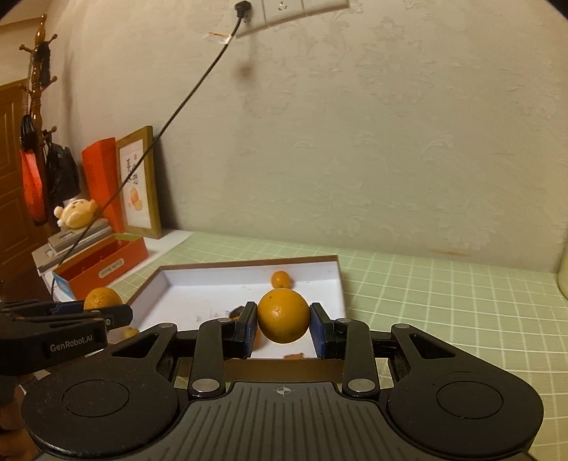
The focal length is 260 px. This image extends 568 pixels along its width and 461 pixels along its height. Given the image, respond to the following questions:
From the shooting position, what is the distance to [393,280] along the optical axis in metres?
0.41

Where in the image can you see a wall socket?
(287, 11)

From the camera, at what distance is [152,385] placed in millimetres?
53

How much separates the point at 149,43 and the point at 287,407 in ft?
3.03

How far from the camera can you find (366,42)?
0.35 meters

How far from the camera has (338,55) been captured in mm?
386

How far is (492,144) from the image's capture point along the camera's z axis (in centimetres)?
31.9

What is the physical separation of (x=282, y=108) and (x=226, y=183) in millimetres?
242

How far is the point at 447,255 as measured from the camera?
44.2 centimetres

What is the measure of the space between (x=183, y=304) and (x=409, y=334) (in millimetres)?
406

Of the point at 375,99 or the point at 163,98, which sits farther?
the point at 163,98

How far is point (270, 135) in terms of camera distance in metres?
0.53

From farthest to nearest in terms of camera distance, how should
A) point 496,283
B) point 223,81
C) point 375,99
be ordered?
point 223,81 > point 375,99 > point 496,283

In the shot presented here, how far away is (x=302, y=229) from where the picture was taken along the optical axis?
23.13 inches

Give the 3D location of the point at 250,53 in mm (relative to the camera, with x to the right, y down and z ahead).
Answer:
(-71, -410, 459)

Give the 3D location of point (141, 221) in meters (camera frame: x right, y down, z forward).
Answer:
(-0.467, -0.076, 0.781)

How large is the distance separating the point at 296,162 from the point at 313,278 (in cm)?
24.2

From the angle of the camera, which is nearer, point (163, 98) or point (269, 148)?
point (269, 148)
